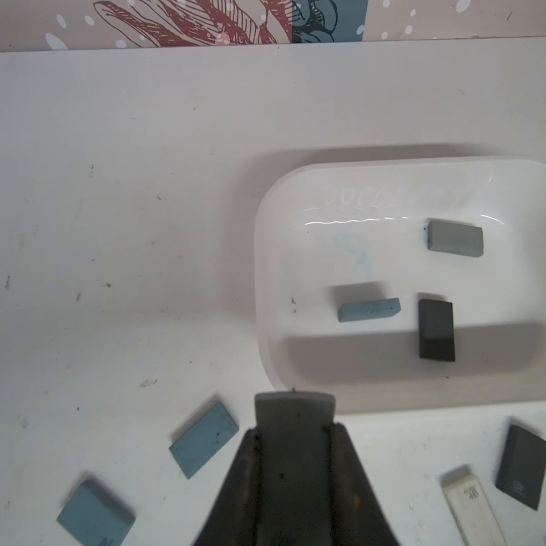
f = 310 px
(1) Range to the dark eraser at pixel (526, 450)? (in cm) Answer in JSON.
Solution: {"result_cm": 22.0}
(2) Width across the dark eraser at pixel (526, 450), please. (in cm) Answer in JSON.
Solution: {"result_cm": 3.0}
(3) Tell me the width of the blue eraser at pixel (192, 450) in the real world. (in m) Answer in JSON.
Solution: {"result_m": 0.025}
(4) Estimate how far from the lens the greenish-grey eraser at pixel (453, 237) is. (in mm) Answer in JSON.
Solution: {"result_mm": 266}
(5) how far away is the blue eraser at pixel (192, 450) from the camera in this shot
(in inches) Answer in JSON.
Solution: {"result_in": 8.5}
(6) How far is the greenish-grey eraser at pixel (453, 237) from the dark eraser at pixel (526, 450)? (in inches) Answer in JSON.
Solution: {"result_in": 6.2}
